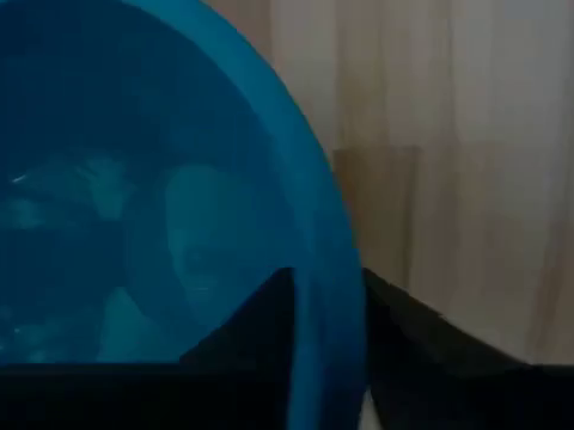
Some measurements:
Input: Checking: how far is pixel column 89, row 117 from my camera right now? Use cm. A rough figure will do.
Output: 14 cm
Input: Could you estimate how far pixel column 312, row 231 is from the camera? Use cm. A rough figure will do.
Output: 8 cm
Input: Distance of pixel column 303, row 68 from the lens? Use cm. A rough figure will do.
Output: 13 cm
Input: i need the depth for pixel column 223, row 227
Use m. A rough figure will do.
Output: 0.14 m
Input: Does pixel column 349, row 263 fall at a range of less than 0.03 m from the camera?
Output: no
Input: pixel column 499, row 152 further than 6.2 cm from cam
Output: yes
